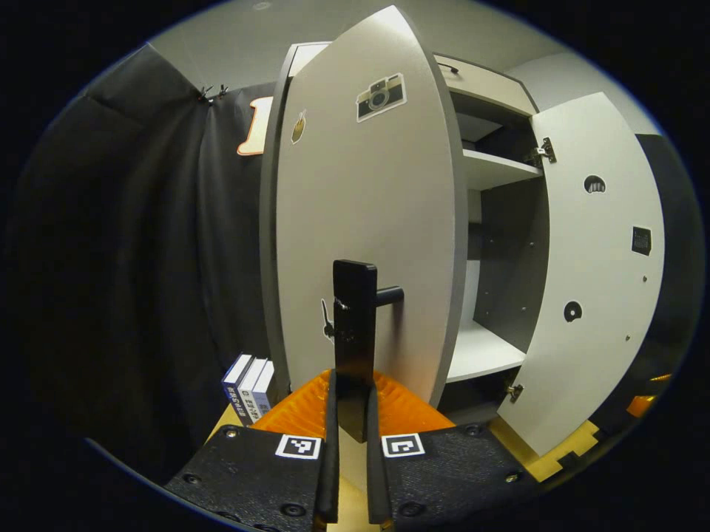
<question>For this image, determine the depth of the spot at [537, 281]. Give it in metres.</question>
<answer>0.180 m</answer>
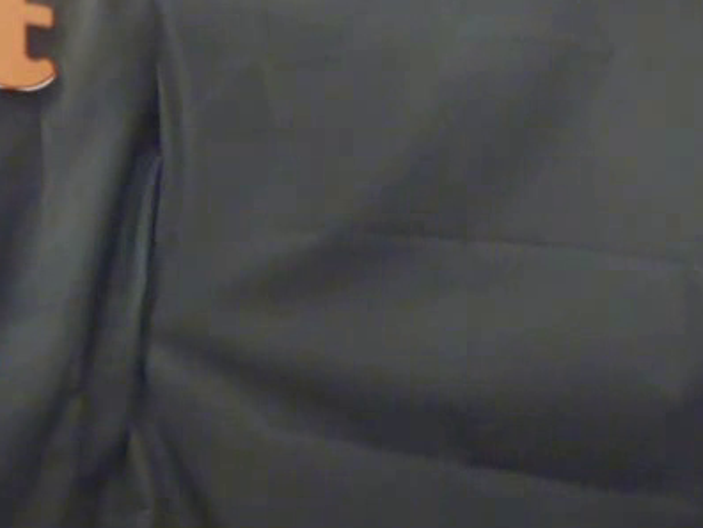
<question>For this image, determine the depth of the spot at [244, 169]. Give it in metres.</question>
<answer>0.504 m</answer>
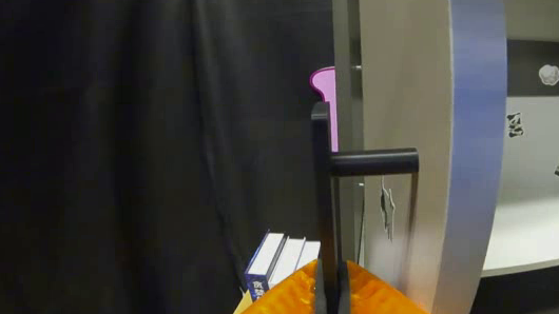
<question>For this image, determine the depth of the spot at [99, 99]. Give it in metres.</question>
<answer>0.324 m</answer>
